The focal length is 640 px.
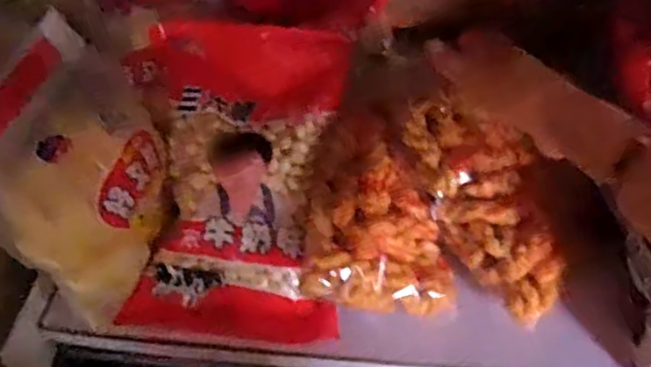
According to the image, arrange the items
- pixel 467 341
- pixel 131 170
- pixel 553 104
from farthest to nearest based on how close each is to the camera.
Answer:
1. pixel 467 341
2. pixel 131 170
3. pixel 553 104

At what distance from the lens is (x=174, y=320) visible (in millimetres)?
550

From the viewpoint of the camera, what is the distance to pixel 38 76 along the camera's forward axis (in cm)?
48.8

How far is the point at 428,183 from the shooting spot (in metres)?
0.55

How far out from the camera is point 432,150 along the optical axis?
53.8 centimetres

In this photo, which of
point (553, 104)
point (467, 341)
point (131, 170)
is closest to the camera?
point (553, 104)

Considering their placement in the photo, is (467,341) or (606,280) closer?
(606,280)

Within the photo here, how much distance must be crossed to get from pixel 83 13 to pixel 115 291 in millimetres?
266

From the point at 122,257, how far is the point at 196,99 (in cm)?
15.1

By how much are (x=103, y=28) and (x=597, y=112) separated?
1.476 feet

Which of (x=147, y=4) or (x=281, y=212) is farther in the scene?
(x=147, y=4)

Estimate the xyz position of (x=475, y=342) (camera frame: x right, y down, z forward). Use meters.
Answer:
(0.162, 0.172, 0.693)

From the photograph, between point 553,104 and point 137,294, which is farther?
point 137,294

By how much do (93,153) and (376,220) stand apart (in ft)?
0.75

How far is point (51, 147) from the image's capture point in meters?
0.46

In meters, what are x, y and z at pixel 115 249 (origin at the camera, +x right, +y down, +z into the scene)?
(-0.168, 0.053, 0.510)

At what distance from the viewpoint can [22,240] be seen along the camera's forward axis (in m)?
0.46

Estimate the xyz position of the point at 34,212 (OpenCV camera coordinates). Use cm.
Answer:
(-21.1, 2.1, 46.1)

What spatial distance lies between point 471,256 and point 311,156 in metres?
0.16

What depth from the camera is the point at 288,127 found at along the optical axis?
558 millimetres

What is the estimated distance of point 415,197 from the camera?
544 millimetres

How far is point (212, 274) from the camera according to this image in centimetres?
53.1

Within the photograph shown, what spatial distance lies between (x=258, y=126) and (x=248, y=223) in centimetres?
8.9
